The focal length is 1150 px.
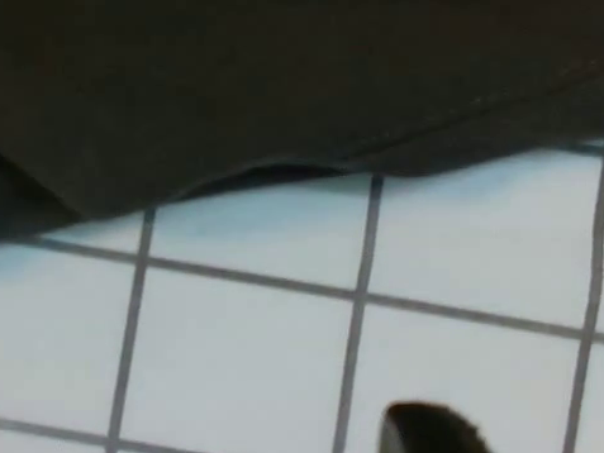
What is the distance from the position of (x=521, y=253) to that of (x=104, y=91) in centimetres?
9.7

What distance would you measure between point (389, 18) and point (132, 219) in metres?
0.071

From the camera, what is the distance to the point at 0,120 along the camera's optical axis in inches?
9.51

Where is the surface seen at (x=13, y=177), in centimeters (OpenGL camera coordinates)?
(-6.2, 1.0, -24.2)

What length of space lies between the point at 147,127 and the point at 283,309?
1.94 inches

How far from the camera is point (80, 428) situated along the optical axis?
24.5cm

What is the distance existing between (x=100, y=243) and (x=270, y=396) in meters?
0.049

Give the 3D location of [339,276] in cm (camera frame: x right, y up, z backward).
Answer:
(0.8, -1.1, -25.4)

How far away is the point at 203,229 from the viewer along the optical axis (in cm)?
25.1

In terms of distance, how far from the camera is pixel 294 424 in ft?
0.823

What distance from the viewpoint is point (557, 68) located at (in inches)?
10.17

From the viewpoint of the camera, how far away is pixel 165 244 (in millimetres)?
249

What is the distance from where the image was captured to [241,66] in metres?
0.250

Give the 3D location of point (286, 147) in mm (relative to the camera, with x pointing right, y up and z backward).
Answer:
(-3, 17, -249)

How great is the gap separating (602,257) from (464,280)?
0.030m

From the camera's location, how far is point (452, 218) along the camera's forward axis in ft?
0.845

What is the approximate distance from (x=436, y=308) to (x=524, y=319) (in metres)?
0.019

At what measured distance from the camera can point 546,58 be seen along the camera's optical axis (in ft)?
0.848
